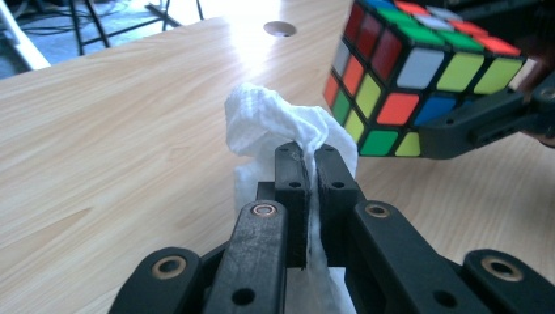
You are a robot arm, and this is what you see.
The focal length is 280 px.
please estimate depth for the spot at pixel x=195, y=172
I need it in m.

0.226 m.

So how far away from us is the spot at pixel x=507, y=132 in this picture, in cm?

11.7 cm.

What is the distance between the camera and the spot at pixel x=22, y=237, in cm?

17.9 cm.

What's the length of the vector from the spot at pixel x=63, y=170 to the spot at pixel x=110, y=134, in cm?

4.6 cm.

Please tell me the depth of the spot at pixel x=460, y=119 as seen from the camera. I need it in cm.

11.8 cm.

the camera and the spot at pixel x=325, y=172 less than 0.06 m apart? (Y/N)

N.

